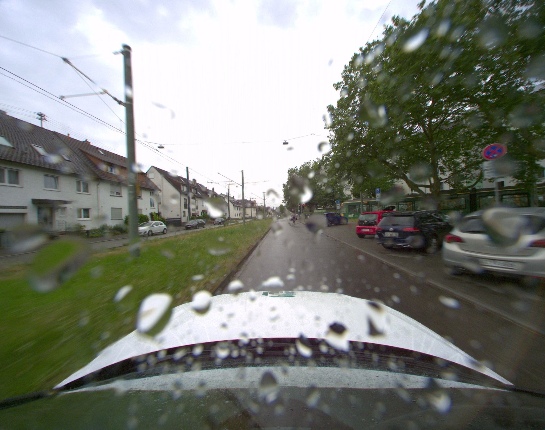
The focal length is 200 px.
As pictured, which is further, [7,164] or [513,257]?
[7,164]

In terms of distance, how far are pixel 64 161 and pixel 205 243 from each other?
23.3 meters

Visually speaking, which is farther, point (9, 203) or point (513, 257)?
point (9, 203)

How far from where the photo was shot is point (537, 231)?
3489mm

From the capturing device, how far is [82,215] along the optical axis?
21.5 meters

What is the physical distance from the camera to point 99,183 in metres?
23.5

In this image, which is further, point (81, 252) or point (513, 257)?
point (81, 252)

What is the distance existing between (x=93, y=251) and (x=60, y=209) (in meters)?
15.8

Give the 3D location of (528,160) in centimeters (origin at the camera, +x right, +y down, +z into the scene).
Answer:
(1702, -354, 1378)

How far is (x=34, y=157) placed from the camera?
58.3 feet

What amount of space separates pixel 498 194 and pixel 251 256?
26049 mm

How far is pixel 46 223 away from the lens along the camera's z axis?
18719 mm

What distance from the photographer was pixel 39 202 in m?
17.2

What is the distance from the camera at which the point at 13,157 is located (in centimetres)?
1591

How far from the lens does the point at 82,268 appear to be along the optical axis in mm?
5034

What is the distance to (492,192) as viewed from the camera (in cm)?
2024

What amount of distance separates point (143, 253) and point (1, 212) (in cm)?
1791

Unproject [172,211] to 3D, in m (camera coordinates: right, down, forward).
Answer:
(-21.37, -0.44, 42.13)

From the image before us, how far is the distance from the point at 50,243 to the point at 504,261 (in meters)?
25.0

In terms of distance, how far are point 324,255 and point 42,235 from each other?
24.4m

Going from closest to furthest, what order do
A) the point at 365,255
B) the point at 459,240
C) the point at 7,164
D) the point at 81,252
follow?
the point at 459,240
the point at 365,255
the point at 81,252
the point at 7,164

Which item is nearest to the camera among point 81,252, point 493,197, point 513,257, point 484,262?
point 513,257

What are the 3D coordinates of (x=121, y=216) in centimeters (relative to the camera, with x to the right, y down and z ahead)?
(-2027, 36, 2671)
